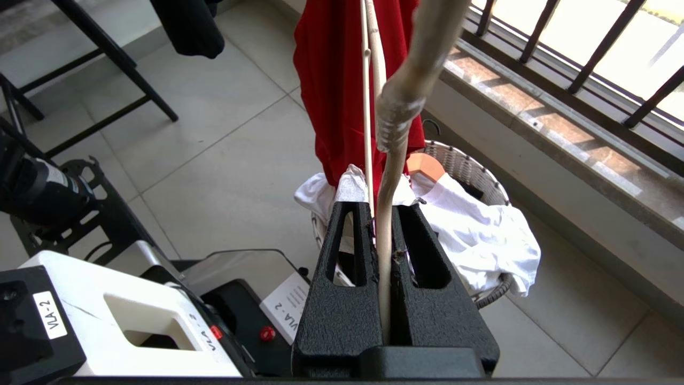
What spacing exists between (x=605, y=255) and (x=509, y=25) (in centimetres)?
63.1

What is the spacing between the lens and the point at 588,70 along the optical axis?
2.311ft

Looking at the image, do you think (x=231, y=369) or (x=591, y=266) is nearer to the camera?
(x=231, y=369)

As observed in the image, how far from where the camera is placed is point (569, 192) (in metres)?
0.84

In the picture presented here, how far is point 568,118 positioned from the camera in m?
0.80

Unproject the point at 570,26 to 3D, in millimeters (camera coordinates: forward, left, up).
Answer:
(744, -487, 356)

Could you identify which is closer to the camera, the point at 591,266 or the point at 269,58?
the point at 591,266

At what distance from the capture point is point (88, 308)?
28.4 centimetres

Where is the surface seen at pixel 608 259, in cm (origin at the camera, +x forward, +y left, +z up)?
(87.5, -67.2, -17.1)

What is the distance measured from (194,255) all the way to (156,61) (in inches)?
34.96

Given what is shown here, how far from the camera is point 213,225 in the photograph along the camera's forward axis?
1065mm

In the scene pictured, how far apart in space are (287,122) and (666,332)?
1202 millimetres

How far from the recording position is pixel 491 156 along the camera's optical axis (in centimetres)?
99.8

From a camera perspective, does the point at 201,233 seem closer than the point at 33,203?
No

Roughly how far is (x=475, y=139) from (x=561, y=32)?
1.075ft

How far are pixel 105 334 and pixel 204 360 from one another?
0.491ft

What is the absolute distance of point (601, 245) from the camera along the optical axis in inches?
34.07

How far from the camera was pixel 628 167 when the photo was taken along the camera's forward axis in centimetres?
73.3

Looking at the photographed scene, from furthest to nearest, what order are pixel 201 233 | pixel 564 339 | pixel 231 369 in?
pixel 201 233, pixel 564 339, pixel 231 369

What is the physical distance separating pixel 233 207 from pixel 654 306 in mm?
1161

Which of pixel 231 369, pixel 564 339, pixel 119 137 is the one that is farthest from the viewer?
pixel 119 137

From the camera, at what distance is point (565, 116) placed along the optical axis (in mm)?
801

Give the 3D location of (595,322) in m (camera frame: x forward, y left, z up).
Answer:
(0.854, -0.623, -0.324)
